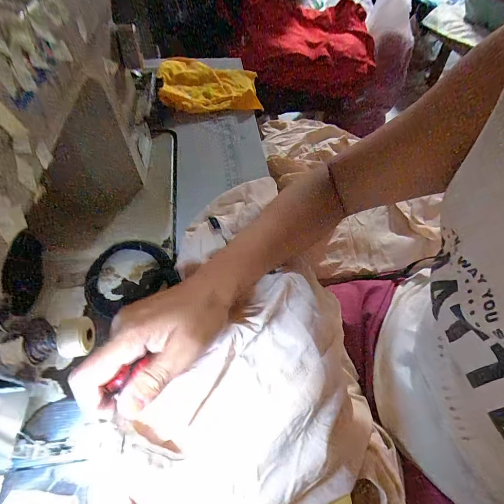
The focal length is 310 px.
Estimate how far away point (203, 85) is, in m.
0.508
